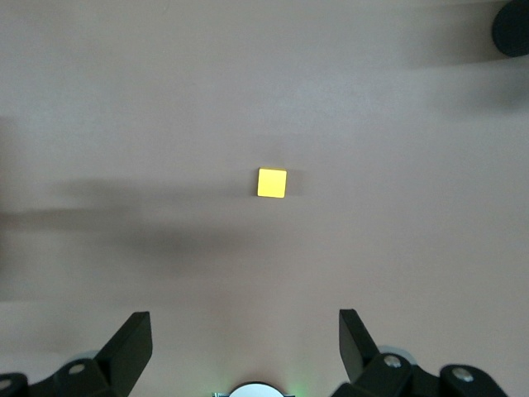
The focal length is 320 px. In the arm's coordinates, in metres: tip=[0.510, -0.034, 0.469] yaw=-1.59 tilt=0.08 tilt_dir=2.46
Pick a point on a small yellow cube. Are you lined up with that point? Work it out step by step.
Small yellow cube: pixel (273, 178)
Where the gripper would land: (269, 191)
Offset right in the image: about 0.008 m
Offset up in the image: about 0.024 m
Image right, in the arm's axes = (cos(yaw), sin(yaw)) = (cos(-1.59), sin(-1.59)) = (-0.019, -1.000)
Image up, in the arm's axes = (-sin(yaw), cos(yaw)) = (1.000, -0.019)
Move = offset right * image right + offset up * image up = 0.008 * (-0.019, -1.000) + 0.024 * (1.000, -0.019) = (0.024, -0.008) m
Target = tip + move = (0.510, -0.034) + (0.024, -0.008) = (0.534, -0.042) m
Distance to move = sqrt(0.024^2 + (-0.008)^2) = 0.025 m
Lined up (within 0.02 m)? 0.025 >= 0.02, so no
